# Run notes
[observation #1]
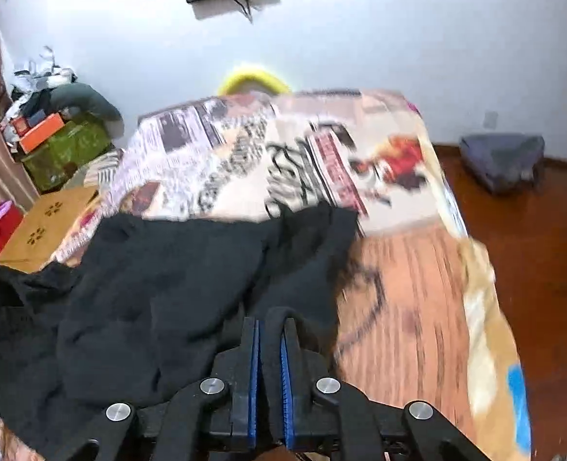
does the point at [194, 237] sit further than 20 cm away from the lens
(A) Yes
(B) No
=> A
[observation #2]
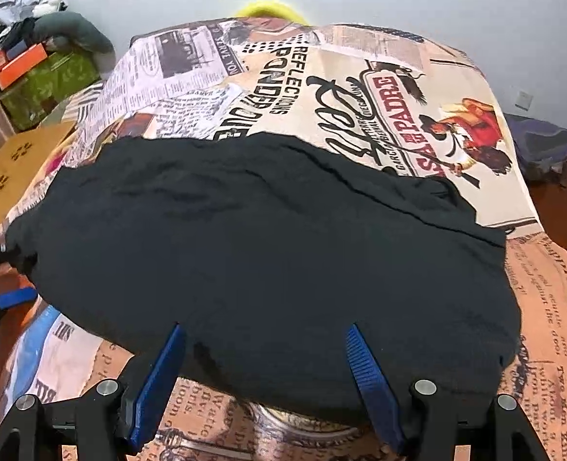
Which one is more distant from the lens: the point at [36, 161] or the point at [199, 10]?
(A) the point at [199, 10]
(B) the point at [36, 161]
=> A
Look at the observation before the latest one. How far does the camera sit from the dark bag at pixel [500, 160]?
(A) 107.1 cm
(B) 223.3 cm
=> A
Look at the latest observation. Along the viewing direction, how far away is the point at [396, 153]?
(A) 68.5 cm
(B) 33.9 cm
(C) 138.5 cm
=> B
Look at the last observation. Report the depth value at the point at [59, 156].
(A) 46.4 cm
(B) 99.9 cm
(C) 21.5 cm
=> A
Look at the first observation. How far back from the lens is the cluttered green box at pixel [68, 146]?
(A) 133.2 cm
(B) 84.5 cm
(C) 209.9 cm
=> A
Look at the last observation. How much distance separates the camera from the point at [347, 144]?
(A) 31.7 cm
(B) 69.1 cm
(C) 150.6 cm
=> A
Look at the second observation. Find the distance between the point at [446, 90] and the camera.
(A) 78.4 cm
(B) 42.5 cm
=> B
